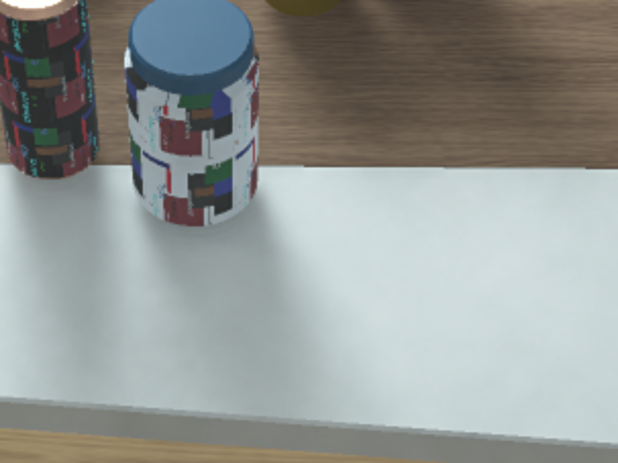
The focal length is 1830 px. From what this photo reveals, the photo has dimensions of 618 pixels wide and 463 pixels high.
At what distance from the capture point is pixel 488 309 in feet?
3.277

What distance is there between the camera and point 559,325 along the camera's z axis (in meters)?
0.993

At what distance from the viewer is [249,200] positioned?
103.4 centimetres

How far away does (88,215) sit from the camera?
40.69 inches

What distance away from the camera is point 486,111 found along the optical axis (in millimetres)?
1093

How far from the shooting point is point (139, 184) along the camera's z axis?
1019mm

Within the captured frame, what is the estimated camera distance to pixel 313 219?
1.036 metres

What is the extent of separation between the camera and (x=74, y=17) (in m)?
0.960
